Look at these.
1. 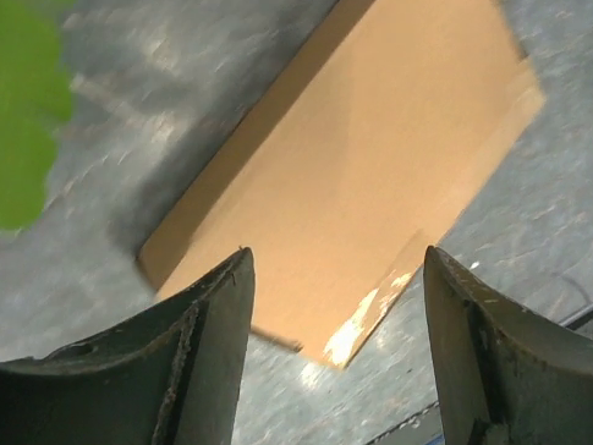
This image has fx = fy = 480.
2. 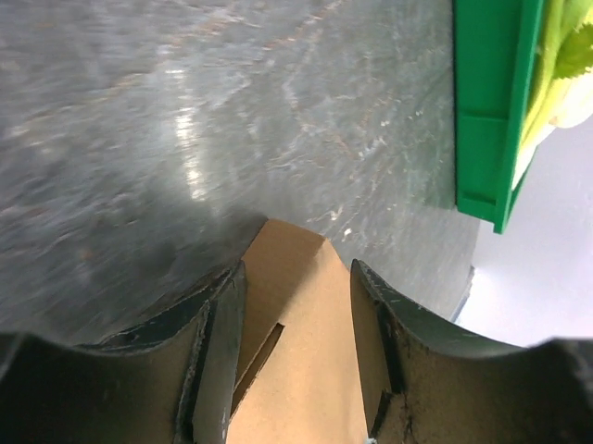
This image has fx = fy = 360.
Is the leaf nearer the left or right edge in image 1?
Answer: left
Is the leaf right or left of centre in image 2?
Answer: right
